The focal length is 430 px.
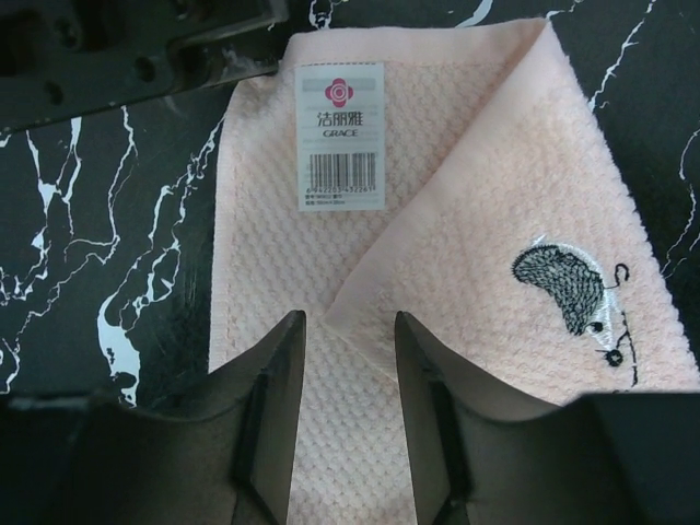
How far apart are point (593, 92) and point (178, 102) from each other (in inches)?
6.04

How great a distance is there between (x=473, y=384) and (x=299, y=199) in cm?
10.2

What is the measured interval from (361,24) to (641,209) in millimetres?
120

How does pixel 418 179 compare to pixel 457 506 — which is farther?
pixel 418 179

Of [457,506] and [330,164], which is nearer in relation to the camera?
[457,506]

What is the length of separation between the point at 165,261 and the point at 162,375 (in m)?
0.046

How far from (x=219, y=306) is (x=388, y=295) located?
66 mm

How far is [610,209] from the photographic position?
0.149 metres

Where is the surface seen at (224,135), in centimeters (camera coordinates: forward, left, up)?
(16.4, 5.0, 5.1)

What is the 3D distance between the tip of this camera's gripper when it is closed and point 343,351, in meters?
0.019

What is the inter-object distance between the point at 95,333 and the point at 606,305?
0.198 m

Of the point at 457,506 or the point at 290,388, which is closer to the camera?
the point at 457,506

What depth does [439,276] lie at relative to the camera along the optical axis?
158mm

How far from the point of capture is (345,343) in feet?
0.534

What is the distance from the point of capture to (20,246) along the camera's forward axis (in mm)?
176

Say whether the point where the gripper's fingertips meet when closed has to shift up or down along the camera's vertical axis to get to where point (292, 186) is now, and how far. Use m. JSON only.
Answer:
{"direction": "up", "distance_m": 0.050}

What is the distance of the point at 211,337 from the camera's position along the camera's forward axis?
0.552 ft

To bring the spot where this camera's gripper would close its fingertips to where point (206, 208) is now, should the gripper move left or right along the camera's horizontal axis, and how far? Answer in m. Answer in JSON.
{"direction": "left", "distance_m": 0.056}

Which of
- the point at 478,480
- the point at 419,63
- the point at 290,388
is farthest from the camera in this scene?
the point at 419,63

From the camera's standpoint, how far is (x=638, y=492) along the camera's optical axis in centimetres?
3.0

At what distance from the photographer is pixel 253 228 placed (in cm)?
16.5

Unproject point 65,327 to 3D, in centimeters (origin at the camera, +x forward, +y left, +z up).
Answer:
(17.6, 12.0, -2.5)

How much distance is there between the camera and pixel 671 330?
0.148 meters

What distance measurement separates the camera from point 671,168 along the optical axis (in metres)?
0.147

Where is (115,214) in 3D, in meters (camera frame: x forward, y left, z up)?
(0.171, 0.096, 0.021)

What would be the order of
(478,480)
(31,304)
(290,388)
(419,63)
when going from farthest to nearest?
1. (31,304)
2. (419,63)
3. (290,388)
4. (478,480)

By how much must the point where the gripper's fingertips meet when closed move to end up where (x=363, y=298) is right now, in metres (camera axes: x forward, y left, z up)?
(0.012, -0.005, 0.008)
